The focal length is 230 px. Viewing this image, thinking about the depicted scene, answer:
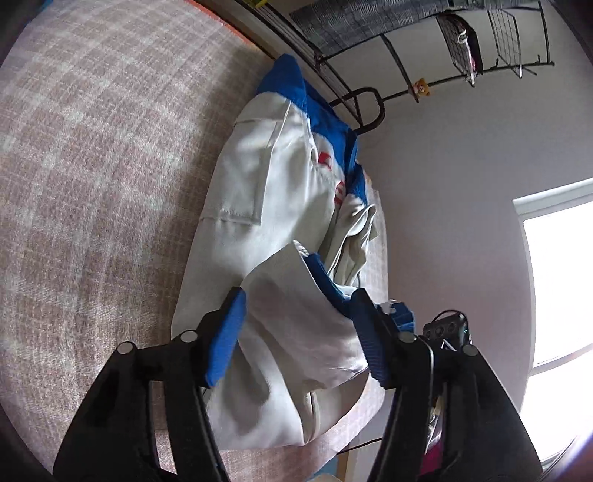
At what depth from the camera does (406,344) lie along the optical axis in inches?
2.77

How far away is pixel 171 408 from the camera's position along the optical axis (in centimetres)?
4.0

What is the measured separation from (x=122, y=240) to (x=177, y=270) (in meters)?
0.04

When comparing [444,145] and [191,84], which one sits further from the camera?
[444,145]

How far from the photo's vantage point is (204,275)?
0.423 feet

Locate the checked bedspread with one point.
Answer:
(93, 167)

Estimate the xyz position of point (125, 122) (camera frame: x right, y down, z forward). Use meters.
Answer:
(-0.119, -0.078, 0.111)

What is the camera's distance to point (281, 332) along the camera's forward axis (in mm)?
134

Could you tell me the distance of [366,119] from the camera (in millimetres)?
1378

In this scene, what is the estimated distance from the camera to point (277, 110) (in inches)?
7.10

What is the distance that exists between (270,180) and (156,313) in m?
0.12

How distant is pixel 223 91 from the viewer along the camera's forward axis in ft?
0.63

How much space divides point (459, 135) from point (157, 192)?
139.6cm

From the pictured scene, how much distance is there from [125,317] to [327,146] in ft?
1.04

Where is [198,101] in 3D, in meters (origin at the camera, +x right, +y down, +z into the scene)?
(-0.088, -0.120, 0.165)

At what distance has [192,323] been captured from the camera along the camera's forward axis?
114 mm

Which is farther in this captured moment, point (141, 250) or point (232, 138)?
point (232, 138)
